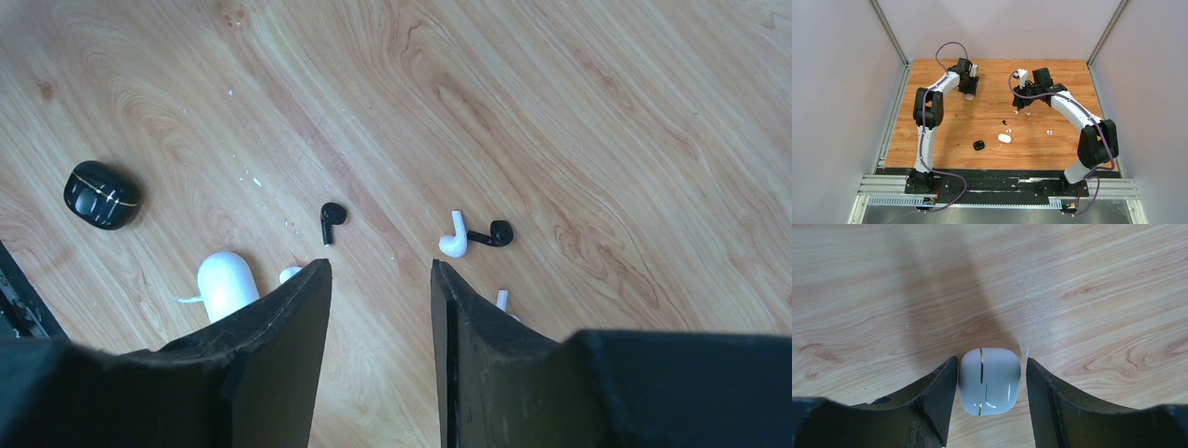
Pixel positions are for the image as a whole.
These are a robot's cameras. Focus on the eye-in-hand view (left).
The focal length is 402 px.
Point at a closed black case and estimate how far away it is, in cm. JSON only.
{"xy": [100, 194], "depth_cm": 29.5}
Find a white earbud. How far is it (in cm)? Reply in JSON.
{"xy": [454, 239], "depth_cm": 27.0}
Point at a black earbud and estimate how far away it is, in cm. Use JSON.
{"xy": [330, 217], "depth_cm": 28.3}
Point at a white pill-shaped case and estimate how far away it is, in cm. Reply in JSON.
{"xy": [228, 285], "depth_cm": 28.0}
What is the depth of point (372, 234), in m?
0.287
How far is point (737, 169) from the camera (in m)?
0.250
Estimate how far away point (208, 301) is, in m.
0.285
